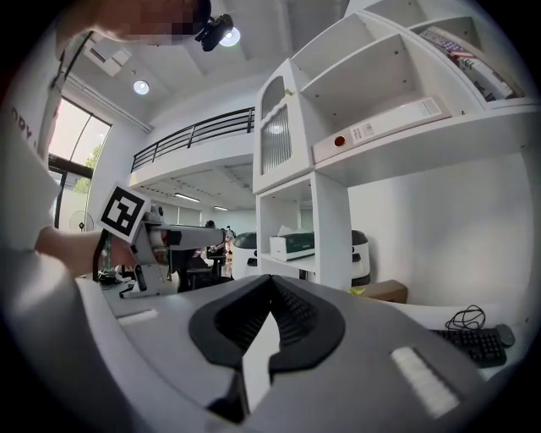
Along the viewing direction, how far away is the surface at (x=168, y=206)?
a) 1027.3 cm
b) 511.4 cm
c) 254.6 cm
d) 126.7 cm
b)
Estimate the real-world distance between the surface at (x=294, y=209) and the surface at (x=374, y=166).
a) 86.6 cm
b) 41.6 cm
b)
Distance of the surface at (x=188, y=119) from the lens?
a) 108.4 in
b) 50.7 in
a)
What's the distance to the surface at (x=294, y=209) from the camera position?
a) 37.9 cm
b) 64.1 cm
b)
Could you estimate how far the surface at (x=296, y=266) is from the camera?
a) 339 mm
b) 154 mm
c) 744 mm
a)
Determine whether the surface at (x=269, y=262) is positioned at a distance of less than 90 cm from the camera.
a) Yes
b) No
a)
